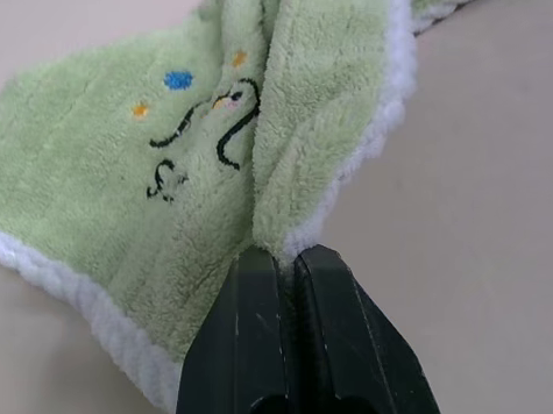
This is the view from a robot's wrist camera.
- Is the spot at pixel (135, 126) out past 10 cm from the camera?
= Yes.
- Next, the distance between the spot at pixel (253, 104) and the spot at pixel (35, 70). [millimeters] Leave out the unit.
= 96
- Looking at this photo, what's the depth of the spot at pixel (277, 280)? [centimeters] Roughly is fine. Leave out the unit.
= 8
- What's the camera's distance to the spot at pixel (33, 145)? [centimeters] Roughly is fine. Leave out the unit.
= 16
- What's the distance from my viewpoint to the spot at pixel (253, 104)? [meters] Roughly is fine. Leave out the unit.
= 0.13
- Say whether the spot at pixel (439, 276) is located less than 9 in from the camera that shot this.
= Yes.
